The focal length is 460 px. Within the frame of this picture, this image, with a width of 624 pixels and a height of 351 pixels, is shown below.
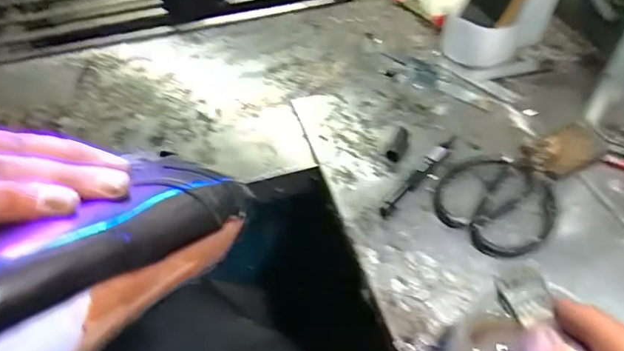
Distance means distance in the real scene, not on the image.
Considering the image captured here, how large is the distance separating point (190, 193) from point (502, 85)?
0.435 m

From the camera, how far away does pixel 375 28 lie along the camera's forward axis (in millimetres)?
656

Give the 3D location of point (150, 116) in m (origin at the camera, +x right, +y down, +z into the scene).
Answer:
(-0.193, -0.070, 0.551)

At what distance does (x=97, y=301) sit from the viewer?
187 mm

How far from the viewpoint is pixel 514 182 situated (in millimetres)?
439

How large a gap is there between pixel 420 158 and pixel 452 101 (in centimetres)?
11.6

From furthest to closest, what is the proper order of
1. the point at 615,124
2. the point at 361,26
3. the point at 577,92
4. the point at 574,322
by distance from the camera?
the point at 361,26
the point at 577,92
the point at 615,124
the point at 574,322

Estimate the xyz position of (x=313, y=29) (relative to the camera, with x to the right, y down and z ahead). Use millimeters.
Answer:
(2, -207, 653)

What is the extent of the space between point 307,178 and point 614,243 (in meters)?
0.291

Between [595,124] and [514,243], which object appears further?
[595,124]

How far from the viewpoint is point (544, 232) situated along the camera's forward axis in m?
0.414

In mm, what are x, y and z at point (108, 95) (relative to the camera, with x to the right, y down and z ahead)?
(-256, -101, 579)

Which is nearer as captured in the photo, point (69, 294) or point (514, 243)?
point (69, 294)

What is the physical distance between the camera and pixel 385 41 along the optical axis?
24.93 inches

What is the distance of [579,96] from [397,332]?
1.198ft

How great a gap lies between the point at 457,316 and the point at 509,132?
0.738 ft

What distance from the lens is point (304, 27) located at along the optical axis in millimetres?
683

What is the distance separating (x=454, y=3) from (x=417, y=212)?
1.130ft

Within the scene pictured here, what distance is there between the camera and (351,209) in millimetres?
433

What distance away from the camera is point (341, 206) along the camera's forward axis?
437 mm

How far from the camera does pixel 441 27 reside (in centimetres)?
61.1

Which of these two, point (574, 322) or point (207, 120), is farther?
point (207, 120)

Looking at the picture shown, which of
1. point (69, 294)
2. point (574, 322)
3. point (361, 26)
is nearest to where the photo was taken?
point (69, 294)
